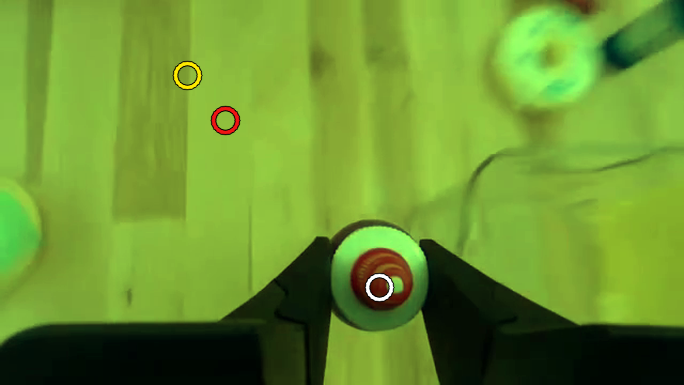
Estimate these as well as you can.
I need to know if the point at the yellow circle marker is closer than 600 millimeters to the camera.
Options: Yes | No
Yes
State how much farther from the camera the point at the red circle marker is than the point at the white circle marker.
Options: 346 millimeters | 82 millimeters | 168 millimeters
168 millimeters
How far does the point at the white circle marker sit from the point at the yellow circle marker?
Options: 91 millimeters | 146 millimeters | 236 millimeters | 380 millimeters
236 millimeters
